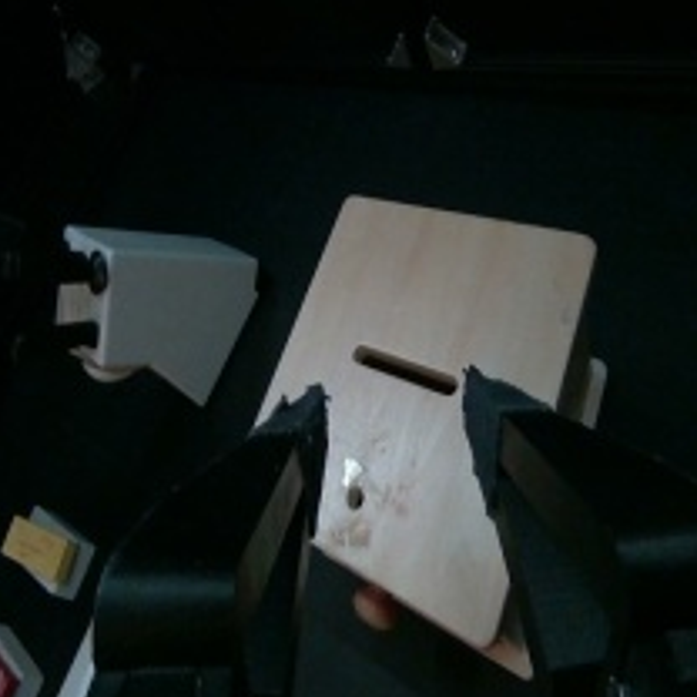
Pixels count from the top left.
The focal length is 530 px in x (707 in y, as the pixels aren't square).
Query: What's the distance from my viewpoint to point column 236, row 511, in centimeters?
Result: 8.8 cm
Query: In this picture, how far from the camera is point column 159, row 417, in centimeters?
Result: 48.5 cm
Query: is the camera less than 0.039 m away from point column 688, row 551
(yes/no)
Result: no
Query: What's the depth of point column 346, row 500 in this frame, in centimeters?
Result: 25.1 cm
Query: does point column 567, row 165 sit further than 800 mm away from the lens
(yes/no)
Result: no
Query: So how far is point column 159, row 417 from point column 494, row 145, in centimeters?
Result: 34.4 cm
